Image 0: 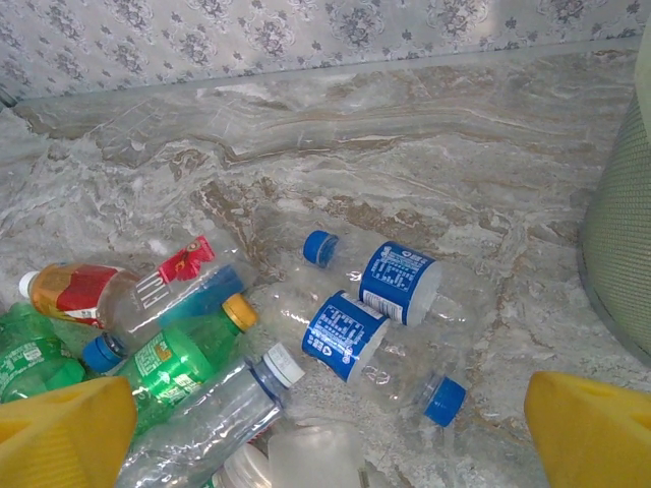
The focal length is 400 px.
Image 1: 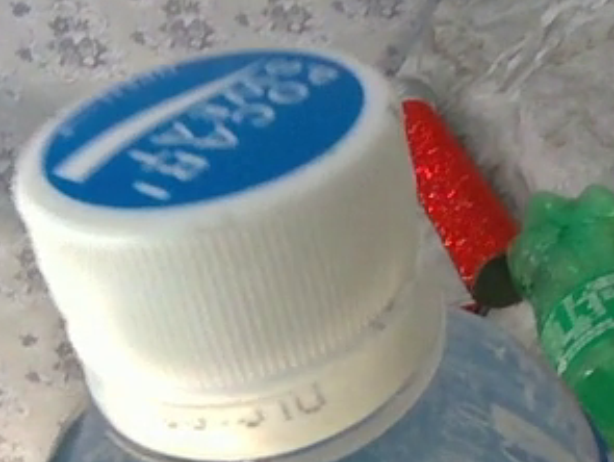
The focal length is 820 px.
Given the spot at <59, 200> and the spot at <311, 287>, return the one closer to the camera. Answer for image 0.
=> the spot at <311, 287>
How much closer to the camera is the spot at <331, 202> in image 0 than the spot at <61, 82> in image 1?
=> 0.239 m
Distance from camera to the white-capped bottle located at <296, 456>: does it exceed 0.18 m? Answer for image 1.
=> no
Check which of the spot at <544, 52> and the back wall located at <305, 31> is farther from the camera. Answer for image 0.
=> the back wall located at <305, 31>
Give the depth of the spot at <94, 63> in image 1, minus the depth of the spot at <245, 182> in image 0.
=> 0.201 m
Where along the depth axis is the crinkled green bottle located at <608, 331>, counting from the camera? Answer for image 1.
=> 0.294 m
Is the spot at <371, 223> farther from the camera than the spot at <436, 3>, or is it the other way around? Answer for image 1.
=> the spot at <436, 3>
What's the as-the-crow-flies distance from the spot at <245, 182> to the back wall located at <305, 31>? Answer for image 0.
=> 0.214 m
